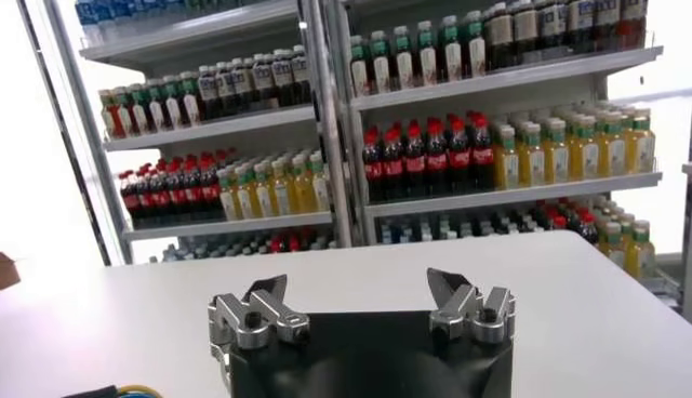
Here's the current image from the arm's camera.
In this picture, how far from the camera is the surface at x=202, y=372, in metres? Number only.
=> 0.41
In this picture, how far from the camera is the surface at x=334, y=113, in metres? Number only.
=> 1.08
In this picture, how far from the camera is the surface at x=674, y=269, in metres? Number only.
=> 1.41
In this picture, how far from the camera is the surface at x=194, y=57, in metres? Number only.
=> 1.53
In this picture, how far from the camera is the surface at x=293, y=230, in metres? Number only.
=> 1.46
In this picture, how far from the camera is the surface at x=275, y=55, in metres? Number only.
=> 1.21
